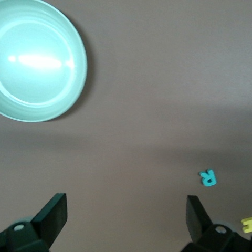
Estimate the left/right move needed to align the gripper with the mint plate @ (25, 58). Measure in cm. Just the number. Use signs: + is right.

-18.8

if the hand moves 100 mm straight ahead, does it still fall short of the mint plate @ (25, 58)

yes

